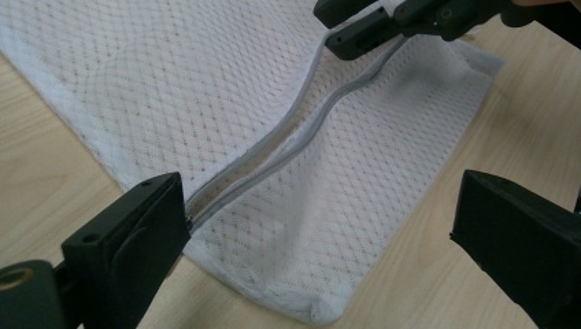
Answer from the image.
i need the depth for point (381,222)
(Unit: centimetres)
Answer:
Estimated at 17.3 centimetres.
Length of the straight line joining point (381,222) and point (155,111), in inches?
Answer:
About 5.7 inches apart.
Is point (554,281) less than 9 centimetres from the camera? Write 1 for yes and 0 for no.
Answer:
1
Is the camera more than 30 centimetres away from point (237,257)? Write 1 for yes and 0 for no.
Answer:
0
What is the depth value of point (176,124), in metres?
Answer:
That's 0.169 metres.
